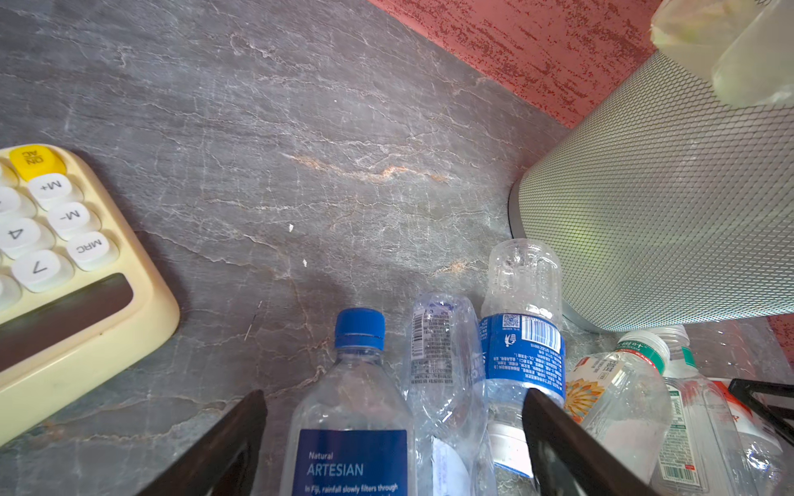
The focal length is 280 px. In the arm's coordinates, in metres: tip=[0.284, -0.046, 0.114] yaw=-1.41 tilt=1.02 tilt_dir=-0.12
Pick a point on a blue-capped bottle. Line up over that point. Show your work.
Blue-capped bottle: pixel (351, 429)
Spot straight below the gripper: (352, 407)
Gap right in the picture ≈ -0.001 m
Gap up in the picture ≈ -0.008 m
Picture right, in the arm's axes = (cos(yaw), sin(yaw)) = (cos(-1.41), sin(-1.41)) = (0.160, -0.987)
Picture up, in the arm's axes = (-sin(yaw), cos(yaw)) = (0.987, 0.160)
Move = gap right × picture right + gap up × picture up = -0.001 × (0.160, -0.987) + (-0.008) × (0.987, 0.160) = (-0.008, 0.000) m
New position = tip + move = (0.284, -0.046) + (-0.008, 0.000) = (0.276, -0.046) m
Distance to move = √((-0.008)² + 0.000²) = 0.008 m
Already lined up (within 0.02 m)? 0.008 < 0.02, so yes
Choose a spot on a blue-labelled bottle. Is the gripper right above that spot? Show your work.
Blue-labelled bottle: pixel (522, 342)
Spot straight below the gripper: (352, 407)
Gap right in the picture ≈ 0.123 m
Gap up in the picture ≈ 0.037 m
Picture right, in the arm's axes = (cos(yaw), sin(yaw)) = (cos(-1.41), sin(-1.41)) = (0.160, -0.987)
Picture up, in the arm's axes = (-sin(yaw), cos(yaw)) = (0.987, 0.160)
Move = gap right × picture right + gap up × picture up = 0.123 × (0.160, -0.987) + 0.037 × (0.987, 0.160) = (0.056, -0.115) m
New position = tip + move = (0.284, -0.046) + (0.056, -0.115) = (0.340, -0.161) m
Distance to move = √(0.056² + (-0.115)²) = 0.128 m
Lined up (within 0.02 m)? 0.128 ≥ 0.02, so no
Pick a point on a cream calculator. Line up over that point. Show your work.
Cream calculator: pixel (89, 308)
Spot straight below the gripper: (352, 407)
Gap right in the picture ≈ -0.124 m
Gap up in the picture ≈ 0.041 m
Picture right, in the arm's axes = (cos(yaw), sin(yaw)) = (cos(-1.41), sin(-1.41)) = (0.160, -0.987)
Picture up, in the arm's axes = (-sin(yaw), cos(yaw)) = (0.987, 0.160)
Move = gap right × picture right + gap up × picture up = -0.124 × (0.160, -0.987) + 0.041 × (0.987, 0.160) = (0.021, 0.129) m
New position = tip + move = (0.284, -0.046) + (0.021, 0.129) = (0.305, 0.083) m
Distance to move = √(0.021² + 0.129²) = 0.131 m
Already lined up (within 0.02 m)? 0.131 ≥ 0.02, so no
